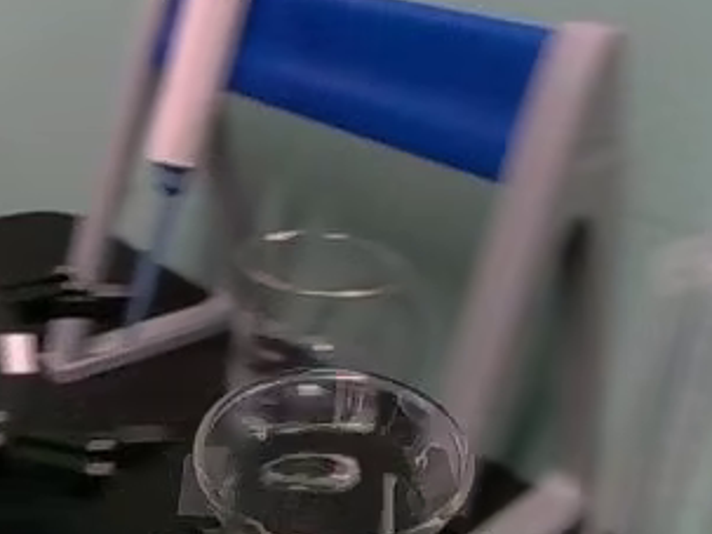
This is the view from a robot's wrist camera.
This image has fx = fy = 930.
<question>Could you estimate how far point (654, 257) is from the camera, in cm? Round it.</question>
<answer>Approximately 48 centimeters.</answer>
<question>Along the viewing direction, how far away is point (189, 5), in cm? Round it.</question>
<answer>Around 48 centimeters.</answer>
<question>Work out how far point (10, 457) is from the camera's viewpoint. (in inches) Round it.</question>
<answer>It's 13 inches away.</answer>
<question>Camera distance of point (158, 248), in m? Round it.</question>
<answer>Maybe 0.51 meters.</answer>
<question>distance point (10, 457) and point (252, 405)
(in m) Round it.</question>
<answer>About 0.21 meters apart.</answer>
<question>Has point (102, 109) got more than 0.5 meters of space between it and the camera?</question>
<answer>Yes.</answer>
